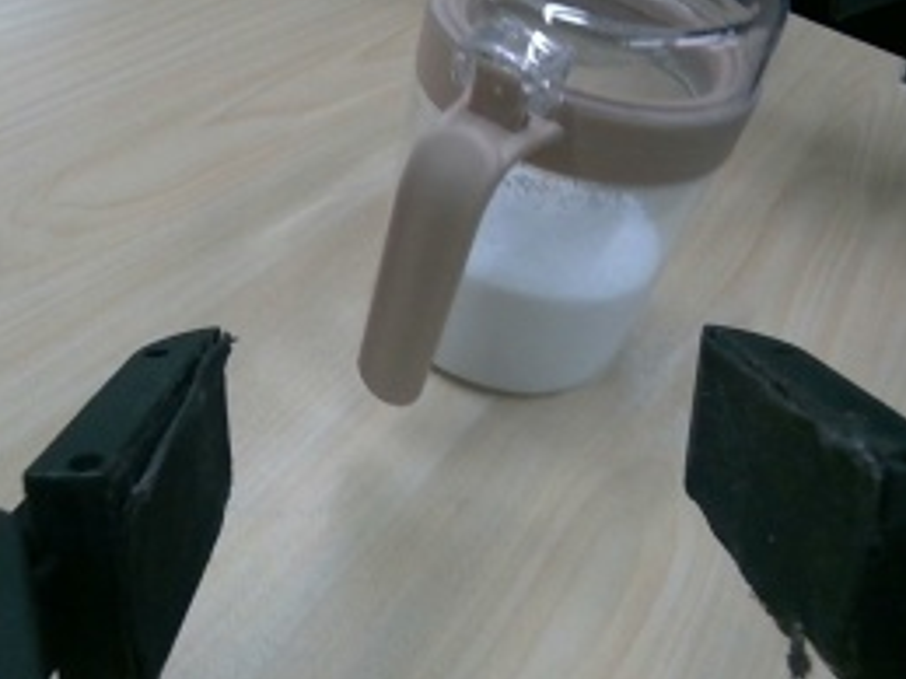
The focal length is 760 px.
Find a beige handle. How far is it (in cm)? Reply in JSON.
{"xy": [487, 131], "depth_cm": 14.4}
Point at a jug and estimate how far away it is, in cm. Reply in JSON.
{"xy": [491, 299], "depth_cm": 19.5}
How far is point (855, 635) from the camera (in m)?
0.071
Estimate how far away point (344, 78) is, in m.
0.329
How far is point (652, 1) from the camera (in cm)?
19.7
